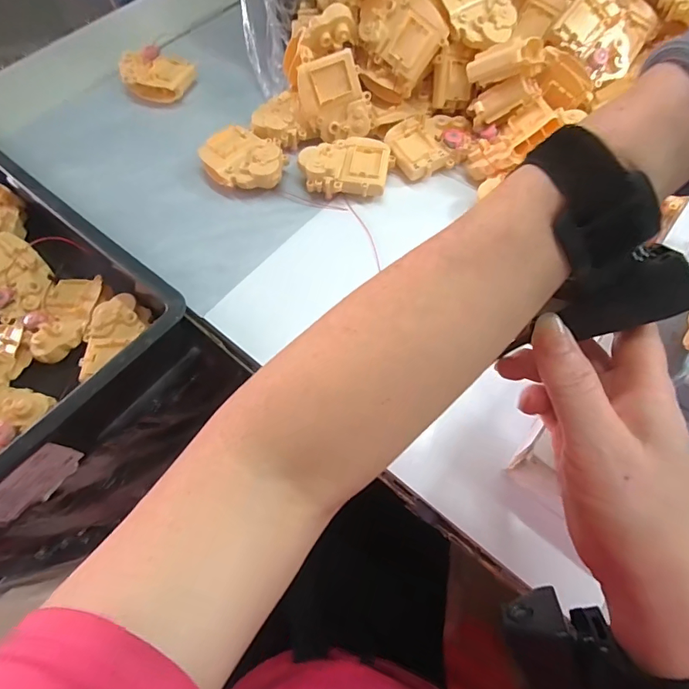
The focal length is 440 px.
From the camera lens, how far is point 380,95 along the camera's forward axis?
1.681ft

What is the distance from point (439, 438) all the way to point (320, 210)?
0.276m

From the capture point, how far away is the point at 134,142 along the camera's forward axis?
1.789ft

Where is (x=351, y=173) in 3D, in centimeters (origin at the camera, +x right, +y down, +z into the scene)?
(0.8, -18.3, 45.8)

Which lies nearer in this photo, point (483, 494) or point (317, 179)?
point (483, 494)

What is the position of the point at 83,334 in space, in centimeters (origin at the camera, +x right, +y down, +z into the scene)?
(-26.8, -1.1, 46.4)

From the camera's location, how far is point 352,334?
16.9cm

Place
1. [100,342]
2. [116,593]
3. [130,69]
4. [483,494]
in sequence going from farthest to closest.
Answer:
1. [130,69]
2. [100,342]
3. [483,494]
4. [116,593]

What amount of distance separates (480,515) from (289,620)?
0.770 ft

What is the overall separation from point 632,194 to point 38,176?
583 millimetres

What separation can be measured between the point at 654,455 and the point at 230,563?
17.0cm

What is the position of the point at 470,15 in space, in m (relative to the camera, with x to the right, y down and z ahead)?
(0.133, -0.344, 0.436)

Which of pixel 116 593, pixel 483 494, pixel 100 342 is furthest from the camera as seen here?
pixel 100 342

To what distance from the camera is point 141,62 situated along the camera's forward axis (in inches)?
21.74

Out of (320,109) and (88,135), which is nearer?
(320,109)

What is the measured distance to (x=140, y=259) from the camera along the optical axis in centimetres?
44.1

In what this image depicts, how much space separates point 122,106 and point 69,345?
0.333 m

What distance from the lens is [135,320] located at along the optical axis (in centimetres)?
46.3

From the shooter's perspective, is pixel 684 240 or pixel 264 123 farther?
pixel 264 123

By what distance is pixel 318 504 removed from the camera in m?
0.177

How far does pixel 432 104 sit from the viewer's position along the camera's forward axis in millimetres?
494

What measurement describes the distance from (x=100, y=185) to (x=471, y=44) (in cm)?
43.5

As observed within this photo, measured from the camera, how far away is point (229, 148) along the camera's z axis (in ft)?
1.579
